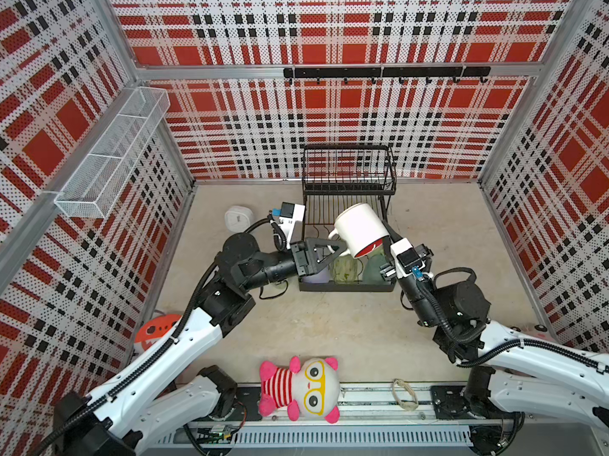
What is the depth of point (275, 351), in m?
0.84
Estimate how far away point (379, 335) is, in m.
0.86
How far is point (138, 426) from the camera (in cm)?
47.4
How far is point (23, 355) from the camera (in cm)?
58.6
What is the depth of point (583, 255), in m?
0.80
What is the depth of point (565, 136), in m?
0.86
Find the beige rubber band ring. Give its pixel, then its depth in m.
(407, 406), 0.730 m
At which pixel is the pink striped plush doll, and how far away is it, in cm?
(313, 390), 70.3 cm
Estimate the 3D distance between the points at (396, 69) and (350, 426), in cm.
94.9
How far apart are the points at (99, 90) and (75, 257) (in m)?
0.42
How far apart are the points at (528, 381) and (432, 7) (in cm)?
88.3
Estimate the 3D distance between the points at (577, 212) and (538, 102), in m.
0.37
